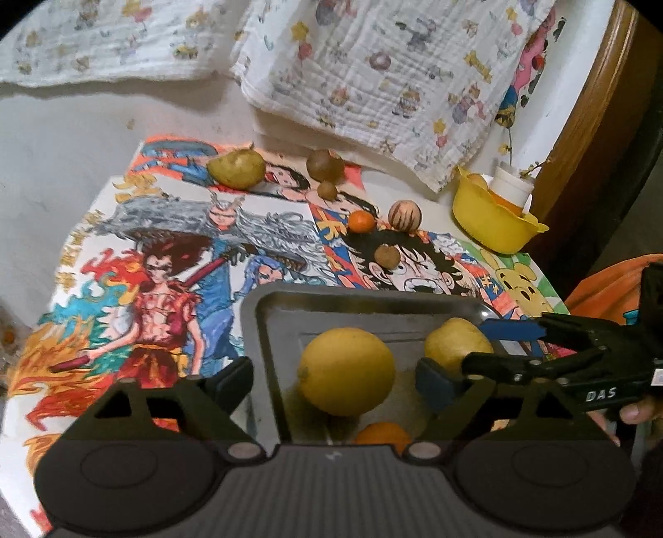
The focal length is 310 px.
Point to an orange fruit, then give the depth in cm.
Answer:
(383,435), 15.8 cm

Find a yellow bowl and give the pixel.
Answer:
(491, 219)

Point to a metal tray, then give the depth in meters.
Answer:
(373, 308), 0.285 meters

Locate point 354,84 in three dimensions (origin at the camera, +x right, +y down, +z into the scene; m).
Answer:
(0.030, -0.312, 0.398)

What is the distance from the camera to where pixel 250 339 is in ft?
0.649

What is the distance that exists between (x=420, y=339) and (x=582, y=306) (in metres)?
0.678

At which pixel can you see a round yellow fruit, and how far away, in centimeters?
[346,371], 16.5 centimeters

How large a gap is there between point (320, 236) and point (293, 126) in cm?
21.6

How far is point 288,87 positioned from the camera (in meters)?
0.347

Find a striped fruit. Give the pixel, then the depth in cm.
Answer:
[405, 215], 42.6 cm

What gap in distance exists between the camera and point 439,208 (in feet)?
1.995

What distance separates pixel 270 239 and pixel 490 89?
48.7cm

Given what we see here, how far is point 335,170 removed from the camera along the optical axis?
1.538 ft

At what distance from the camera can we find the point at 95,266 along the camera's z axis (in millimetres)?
181

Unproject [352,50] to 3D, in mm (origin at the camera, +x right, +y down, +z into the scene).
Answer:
(26, -352, 357)

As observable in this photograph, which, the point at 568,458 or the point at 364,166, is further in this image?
the point at 364,166

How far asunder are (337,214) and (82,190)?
462mm

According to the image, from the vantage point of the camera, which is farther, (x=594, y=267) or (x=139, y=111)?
(x=594, y=267)

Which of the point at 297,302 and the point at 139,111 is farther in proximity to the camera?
the point at 139,111

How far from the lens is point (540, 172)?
55.1 centimetres

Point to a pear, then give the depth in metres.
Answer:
[236,168], 0.337 metres

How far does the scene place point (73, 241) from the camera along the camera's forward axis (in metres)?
0.179

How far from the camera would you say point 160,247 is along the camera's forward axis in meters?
0.222
